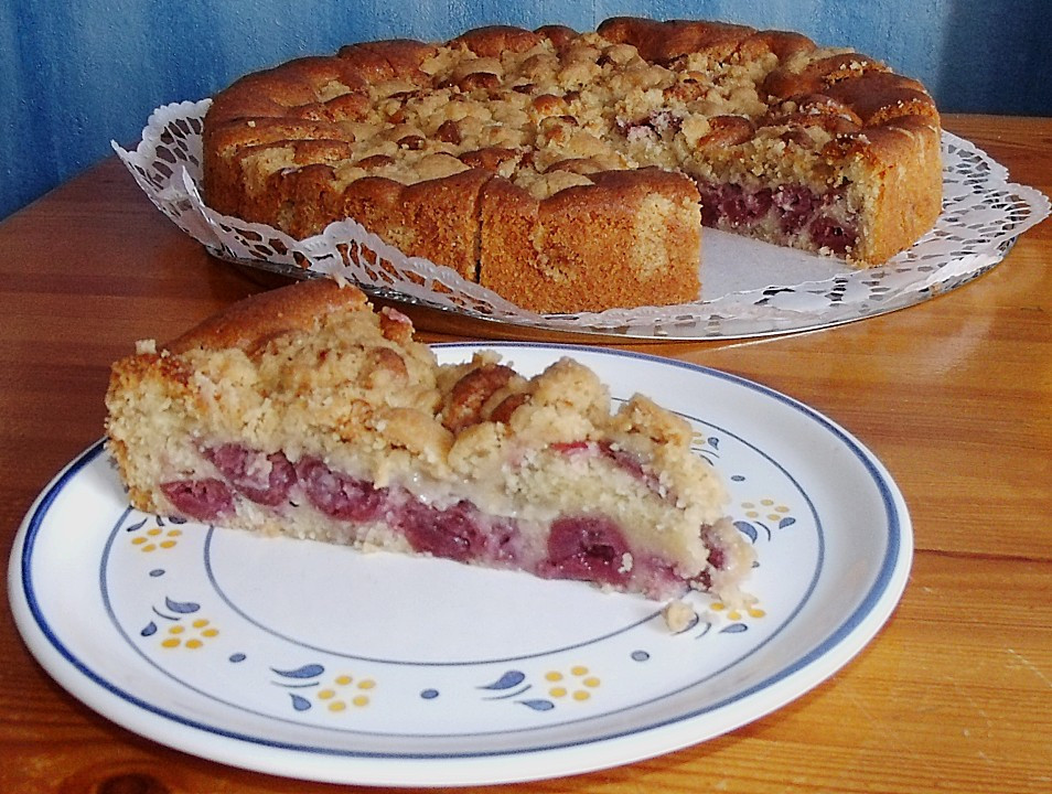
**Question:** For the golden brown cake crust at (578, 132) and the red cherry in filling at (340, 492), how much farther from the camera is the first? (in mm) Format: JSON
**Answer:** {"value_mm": 201}

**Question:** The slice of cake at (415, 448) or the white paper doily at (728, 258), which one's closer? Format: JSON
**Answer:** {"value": "slice of cake"}

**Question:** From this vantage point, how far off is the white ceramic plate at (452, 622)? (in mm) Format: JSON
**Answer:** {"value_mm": 395}

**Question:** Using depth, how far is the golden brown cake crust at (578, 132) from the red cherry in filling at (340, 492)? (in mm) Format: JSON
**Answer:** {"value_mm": 238}

